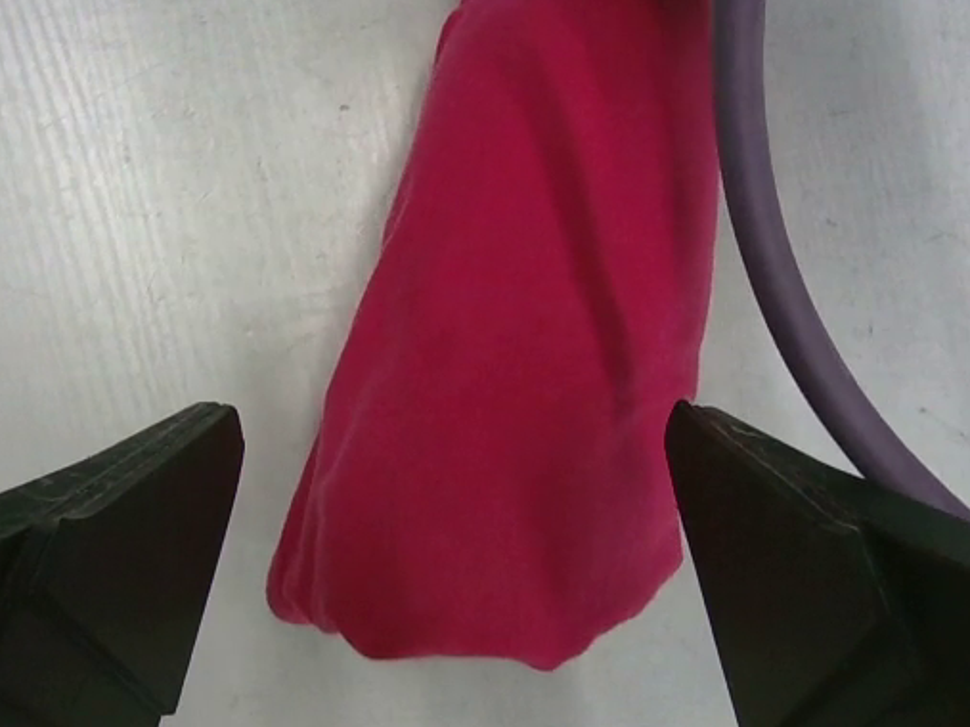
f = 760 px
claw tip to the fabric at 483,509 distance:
23 mm
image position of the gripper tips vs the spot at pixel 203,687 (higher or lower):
higher
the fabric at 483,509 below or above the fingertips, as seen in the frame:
below
